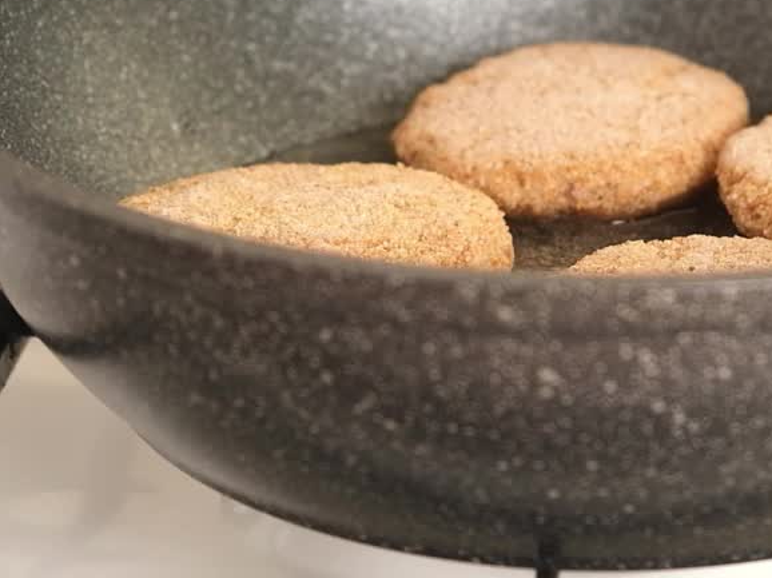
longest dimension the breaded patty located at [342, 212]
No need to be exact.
Approx. 7cm.

